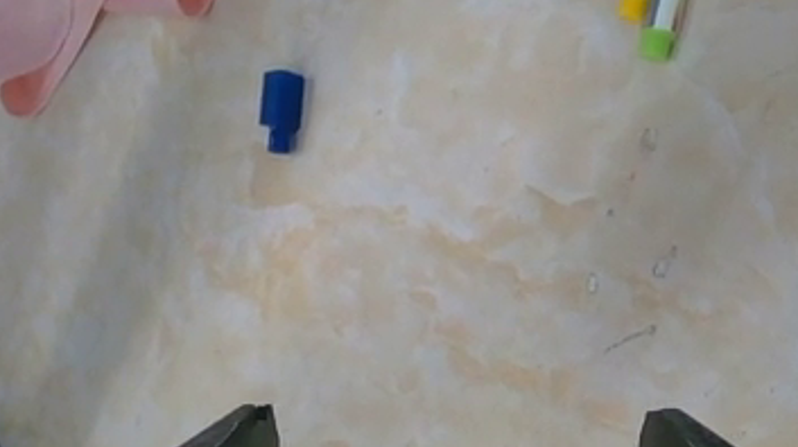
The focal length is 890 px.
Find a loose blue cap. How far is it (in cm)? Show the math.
Location: (283, 111)
Endpoints: (282, 71), (282, 154)
Span in the image = 154 - 71 = 83 px
Actual span ≈ 3.4 cm
Distance = focal length * actual span / span in the image = 890 * 3.4 / 83 = 36.5 cm
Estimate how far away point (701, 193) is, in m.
0.259
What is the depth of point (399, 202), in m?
0.333
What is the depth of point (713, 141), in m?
0.258
